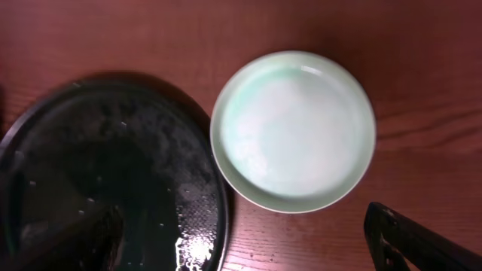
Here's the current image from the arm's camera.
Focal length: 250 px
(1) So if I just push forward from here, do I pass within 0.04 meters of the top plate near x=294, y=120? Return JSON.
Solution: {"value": false}
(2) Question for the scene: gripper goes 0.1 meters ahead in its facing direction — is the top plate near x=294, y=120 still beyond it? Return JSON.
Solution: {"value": true}
